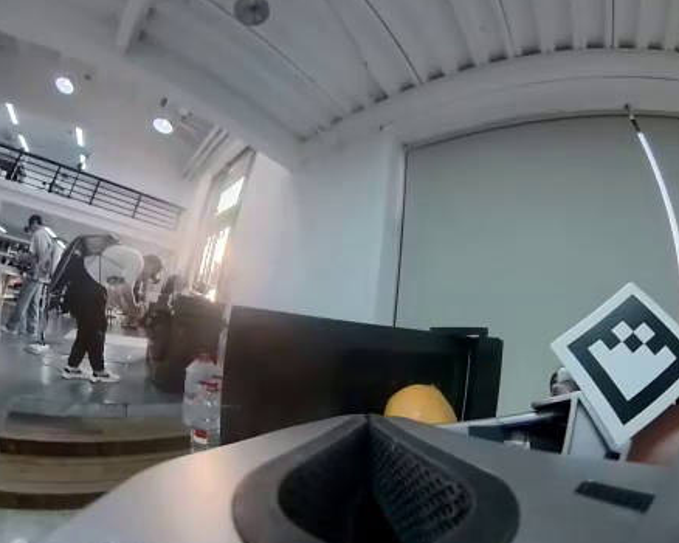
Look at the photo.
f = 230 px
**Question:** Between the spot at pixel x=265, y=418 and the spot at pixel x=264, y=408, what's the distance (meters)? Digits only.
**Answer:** 0.012

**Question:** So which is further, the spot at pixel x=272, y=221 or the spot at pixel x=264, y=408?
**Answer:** spot at pixel x=272, y=221

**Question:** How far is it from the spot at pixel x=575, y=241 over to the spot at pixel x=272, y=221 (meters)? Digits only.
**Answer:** 2.748

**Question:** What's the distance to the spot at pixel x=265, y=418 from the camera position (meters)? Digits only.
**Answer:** 0.238

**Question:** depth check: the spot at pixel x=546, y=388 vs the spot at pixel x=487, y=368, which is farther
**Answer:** spot at pixel x=546, y=388

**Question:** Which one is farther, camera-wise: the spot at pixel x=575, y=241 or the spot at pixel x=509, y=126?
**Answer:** spot at pixel x=509, y=126

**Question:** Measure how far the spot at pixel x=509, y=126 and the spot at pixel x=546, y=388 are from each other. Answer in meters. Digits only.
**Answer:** 1.928

